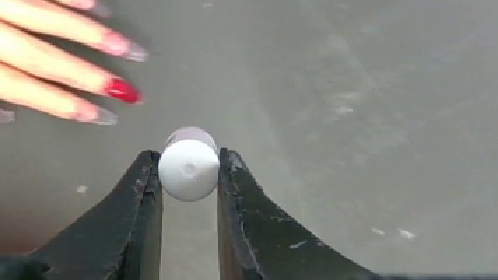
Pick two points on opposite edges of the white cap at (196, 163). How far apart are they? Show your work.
Physical span ≈ 1.5 cm
Edge pixels: (158, 163), (218, 163)
Span in the image = 218 − 158 = 60 px
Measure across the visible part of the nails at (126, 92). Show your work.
Physical span ≈ 1.8 cm
Edge pixels: (108, 84), (138, 97)
Span in the image = √((138 − 108)² + (97 − 84)²) = 33 px
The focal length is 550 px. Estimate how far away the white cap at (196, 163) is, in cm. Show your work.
Depth = focal length × physical span / span in the image = 550 × 1.5 / 60 = 13.8 cm
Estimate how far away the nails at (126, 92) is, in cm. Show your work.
Depth = focal length × physical span / span in the image = 550 × 1.8 / 33 = 30.0 cm
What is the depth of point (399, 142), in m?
0.314
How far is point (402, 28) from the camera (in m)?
0.316
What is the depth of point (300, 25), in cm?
31.2
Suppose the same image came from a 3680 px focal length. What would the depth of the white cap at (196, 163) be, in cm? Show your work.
Depth = focal length × physical span / span in the image = 3680 × 1.5 / 60 = 92.0 cm
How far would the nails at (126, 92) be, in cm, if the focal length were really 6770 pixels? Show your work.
Depth = focal length × physical span / span in the image = 6770 × 1.8 / 33 = 369.3 cm
